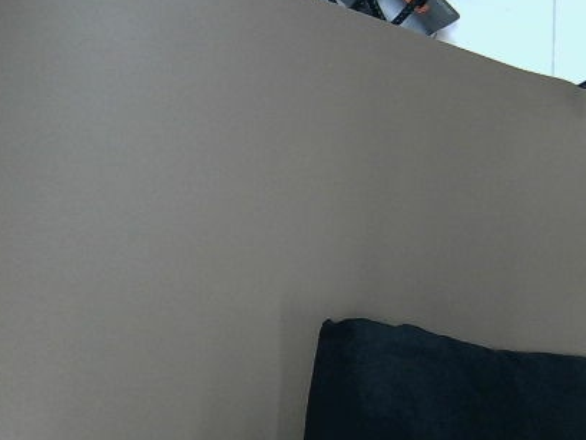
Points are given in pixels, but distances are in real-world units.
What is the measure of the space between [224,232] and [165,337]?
0.199 feet

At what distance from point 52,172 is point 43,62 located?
0.061 m

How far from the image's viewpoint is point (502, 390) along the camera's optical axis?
0.330 meters

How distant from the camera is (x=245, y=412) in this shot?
29.1cm

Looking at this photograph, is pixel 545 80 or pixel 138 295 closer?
pixel 138 295

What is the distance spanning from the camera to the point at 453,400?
31.8 centimetres

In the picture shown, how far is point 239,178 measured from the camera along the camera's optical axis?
34.3cm

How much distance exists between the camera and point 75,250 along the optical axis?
30.3cm

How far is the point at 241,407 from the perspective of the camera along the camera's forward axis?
292mm

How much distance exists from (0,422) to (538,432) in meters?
0.248

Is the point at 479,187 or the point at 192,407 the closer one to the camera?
the point at 192,407

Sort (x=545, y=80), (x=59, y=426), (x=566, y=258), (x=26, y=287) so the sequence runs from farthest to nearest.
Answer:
(x=545, y=80) → (x=566, y=258) → (x=26, y=287) → (x=59, y=426)

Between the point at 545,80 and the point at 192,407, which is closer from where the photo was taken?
the point at 192,407

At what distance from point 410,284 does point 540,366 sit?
80mm

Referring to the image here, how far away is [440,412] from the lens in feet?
1.028

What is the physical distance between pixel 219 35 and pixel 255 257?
0.131 meters

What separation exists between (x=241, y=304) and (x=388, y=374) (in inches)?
3.05

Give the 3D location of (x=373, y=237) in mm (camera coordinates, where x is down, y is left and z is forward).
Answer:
(9, -42, 352)

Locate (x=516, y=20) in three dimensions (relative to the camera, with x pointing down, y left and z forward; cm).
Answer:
(-16.5, -18.6, 56.8)

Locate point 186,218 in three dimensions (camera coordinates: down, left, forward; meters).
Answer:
(-0.001, 0.052, 0.326)

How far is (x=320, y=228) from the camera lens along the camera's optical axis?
1.132ft

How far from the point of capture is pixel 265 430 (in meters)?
0.290

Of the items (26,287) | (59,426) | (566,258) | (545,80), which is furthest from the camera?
(545,80)
